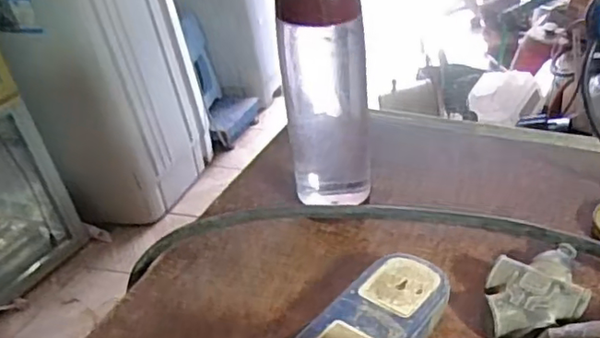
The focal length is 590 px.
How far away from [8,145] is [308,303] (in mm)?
1337

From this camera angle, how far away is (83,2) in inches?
61.34

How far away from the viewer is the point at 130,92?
172.3 centimetres

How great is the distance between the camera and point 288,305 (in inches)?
17.12

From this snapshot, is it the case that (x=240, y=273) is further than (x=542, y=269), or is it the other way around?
(x=240, y=273)

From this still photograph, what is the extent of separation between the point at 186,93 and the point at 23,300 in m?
0.78

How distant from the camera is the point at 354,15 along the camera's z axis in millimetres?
429

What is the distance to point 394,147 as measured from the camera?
594 mm

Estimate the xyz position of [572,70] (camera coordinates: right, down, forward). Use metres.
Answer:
(0.890, -0.320, 1.866)

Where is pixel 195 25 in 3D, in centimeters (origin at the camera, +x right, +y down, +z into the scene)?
(-33.8, -47.8, 217.8)

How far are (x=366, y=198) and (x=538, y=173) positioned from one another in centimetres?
17.0

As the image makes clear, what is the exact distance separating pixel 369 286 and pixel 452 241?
11.4 centimetres

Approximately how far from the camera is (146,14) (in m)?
1.77

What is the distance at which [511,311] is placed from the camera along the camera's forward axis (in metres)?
0.37

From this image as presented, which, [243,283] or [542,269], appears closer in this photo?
[542,269]

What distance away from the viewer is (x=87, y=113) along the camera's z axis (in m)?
1.67

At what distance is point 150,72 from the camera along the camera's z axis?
5.901 feet

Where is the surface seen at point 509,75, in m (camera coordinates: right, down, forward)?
(0.696, -0.308, 1.924)

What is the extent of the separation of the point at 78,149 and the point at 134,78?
9.54 inches

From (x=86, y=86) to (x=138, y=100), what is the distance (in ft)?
0.50
